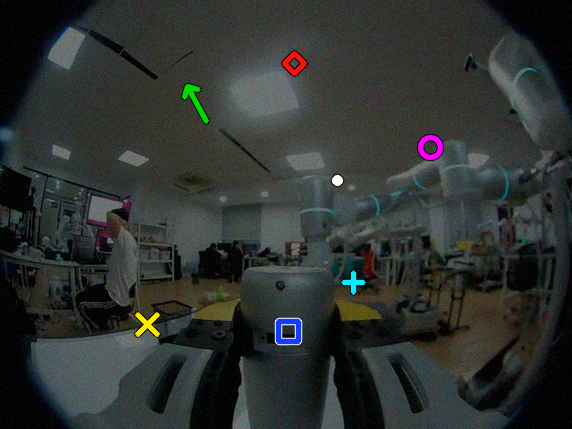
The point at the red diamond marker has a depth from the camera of 1.33 metres.
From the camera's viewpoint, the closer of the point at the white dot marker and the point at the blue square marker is the point at the blue square marker.
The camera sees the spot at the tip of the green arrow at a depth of 1.44 metres.
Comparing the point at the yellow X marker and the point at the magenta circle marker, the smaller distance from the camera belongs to the point at the yellow X marker.
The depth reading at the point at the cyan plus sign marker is 1.45 metres.
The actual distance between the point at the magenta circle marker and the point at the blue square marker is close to 3.62 metres.
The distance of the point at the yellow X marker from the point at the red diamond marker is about 2.08 metres.
